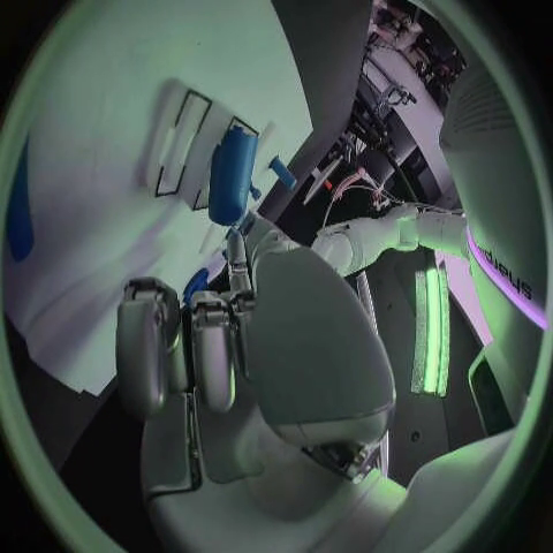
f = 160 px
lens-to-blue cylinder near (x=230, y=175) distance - 0.100 meters.
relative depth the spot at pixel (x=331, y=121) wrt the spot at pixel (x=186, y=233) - 0.132 meters.
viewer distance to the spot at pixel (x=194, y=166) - 0.090 meters.
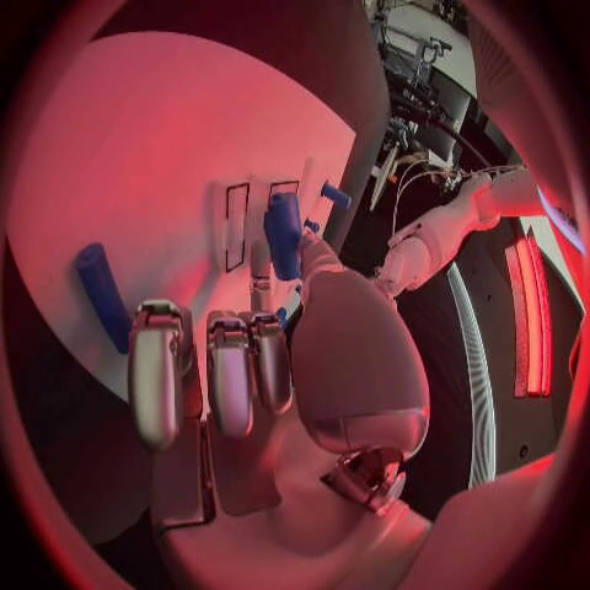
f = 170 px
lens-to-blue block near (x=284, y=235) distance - 0.130 meters.
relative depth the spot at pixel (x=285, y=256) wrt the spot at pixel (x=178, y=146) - 0.079 meters.
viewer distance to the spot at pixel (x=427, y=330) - 1.334 meters.
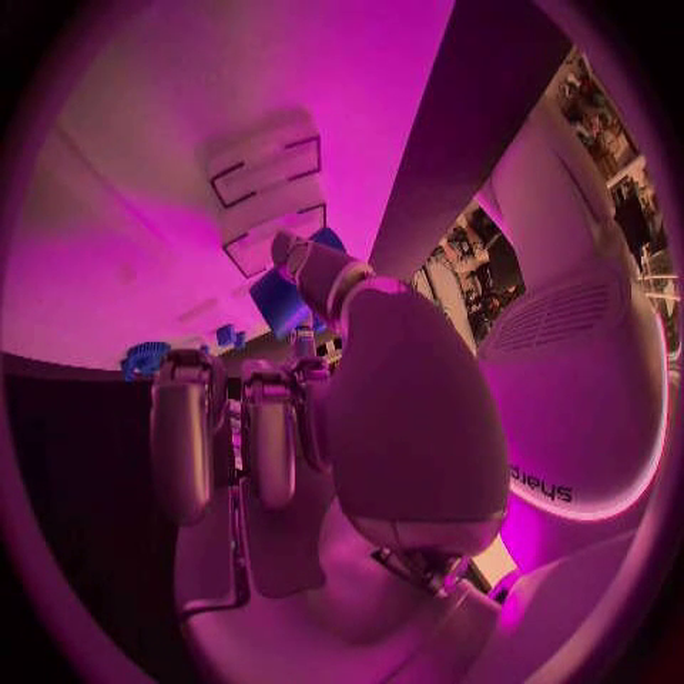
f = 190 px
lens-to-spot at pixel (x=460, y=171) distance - 0.134 meters.
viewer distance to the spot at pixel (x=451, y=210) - 0.192 meters.
